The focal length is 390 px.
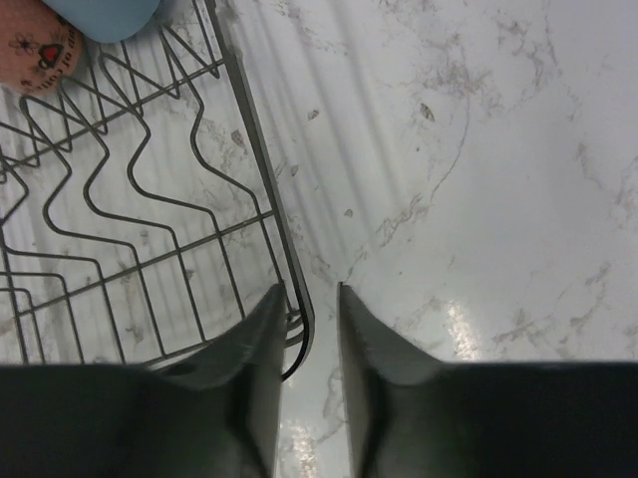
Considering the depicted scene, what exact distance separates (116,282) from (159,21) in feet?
0.663

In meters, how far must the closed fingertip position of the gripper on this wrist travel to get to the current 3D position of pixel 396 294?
0.105

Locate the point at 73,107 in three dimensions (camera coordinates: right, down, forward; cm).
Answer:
(-19.0, -10.3, 30.0)

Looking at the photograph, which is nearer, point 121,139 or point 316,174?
point 316,174

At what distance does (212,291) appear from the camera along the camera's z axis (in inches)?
10.51

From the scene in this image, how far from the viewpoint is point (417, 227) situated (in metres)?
0.242

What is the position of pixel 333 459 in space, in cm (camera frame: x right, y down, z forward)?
(1.0, 13.6, 23.9)

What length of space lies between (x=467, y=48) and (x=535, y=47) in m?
0.040

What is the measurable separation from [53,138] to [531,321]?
36.8 cm

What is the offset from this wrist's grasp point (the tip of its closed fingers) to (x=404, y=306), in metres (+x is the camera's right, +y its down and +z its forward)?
(0.055, 0.020, 0.090)

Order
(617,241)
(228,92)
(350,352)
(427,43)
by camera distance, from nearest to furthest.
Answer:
1. (350,352)
2. (617,241)
3. (427,43)
4. (228,92)

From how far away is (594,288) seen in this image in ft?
0.713

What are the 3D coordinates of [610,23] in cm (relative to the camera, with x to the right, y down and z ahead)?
(17.3, -12.8, 22.8)

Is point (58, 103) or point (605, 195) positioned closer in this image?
point (605, 195)

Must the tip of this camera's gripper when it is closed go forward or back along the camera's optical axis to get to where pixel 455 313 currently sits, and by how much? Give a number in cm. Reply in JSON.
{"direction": "forward", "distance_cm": 8.3}

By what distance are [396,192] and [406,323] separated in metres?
0.081

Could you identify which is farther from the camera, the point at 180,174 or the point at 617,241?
the point at 180,174

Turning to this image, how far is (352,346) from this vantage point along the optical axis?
9.5 centimetres

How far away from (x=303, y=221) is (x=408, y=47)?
0.437 feet

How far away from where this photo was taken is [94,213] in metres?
0.294

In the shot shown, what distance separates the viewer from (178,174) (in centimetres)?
28.1

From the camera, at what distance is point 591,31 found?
23.0cm

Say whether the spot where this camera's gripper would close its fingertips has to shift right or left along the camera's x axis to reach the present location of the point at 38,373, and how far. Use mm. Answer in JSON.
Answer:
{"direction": "left", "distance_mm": 23}

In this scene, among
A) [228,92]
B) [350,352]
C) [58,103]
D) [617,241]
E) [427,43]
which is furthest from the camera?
[58,103]

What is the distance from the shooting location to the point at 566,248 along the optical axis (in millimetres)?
222

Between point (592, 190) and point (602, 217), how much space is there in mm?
16

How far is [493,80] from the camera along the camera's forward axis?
0.240m
